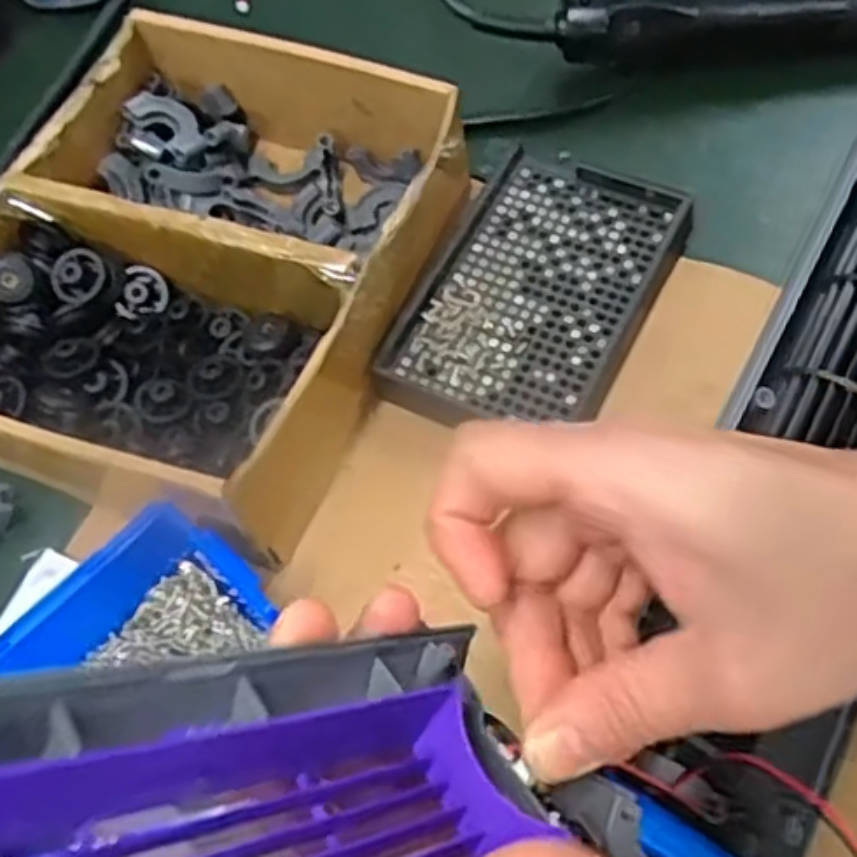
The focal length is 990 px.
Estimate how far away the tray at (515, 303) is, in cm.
42.8
